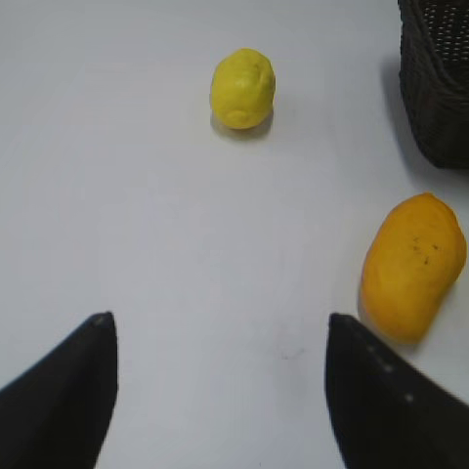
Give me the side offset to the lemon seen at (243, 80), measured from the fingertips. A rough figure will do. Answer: 2 cm right
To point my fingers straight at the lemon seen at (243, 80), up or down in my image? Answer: Up
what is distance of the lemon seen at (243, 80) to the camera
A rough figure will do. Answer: 37 cm
